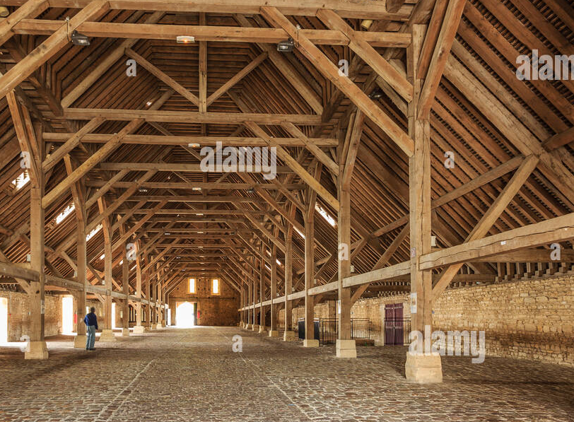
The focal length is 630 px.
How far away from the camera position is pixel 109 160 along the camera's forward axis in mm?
18821

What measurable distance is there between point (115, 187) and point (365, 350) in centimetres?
957

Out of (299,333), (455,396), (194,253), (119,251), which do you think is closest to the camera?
(455,396)

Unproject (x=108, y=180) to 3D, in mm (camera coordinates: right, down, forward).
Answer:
(-5389, -916, 18729)

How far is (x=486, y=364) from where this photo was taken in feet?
42.4

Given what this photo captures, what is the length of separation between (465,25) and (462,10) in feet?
2.85

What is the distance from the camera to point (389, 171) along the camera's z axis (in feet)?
46.8

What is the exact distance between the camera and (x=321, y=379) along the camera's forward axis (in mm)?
10268

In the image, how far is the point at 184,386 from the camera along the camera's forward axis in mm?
9274

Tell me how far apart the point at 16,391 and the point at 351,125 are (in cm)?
826

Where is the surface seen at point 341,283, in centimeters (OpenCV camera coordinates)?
(120, 162, 1432)

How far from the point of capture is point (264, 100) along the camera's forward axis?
17.1 metres

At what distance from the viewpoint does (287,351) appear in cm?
1685

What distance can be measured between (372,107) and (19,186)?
9.41 meters

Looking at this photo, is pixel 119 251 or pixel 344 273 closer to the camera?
pixel 344 273

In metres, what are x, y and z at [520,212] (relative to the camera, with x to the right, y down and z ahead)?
(4.35, 0.02, 12.22)

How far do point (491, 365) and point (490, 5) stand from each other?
704cm

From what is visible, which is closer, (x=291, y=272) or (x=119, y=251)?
(x=291, y=272)

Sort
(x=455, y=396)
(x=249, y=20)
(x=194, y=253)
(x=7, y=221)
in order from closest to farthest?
(x=455, y=396) → (x=249, y=20) → (x=7, y=221) → (x=194, y=253)

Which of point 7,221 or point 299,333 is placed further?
point 299,333

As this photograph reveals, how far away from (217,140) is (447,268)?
7.24m

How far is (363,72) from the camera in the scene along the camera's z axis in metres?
11.8

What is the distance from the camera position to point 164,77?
14207mm
